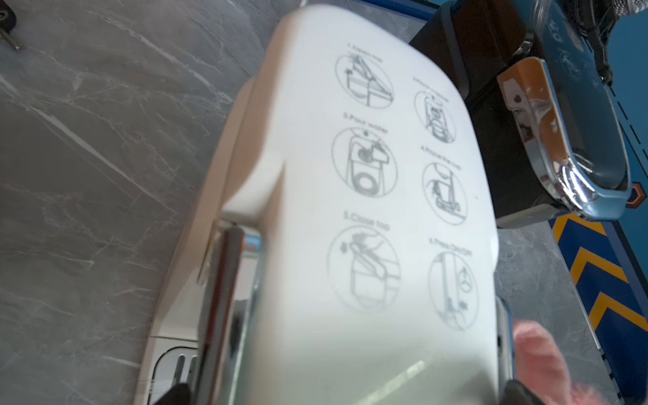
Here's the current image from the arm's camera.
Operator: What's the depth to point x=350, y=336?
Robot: Roughly 7.7cm.
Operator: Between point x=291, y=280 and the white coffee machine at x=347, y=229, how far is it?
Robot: Roughly 1.9cm.
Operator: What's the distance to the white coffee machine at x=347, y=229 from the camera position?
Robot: Roughly 8.5cm.
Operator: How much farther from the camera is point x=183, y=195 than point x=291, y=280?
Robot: Roughly 23.9cm.
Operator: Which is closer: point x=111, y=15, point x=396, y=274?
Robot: Point x=396, y=274.
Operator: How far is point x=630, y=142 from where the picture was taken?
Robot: Roughly 53.4cm.
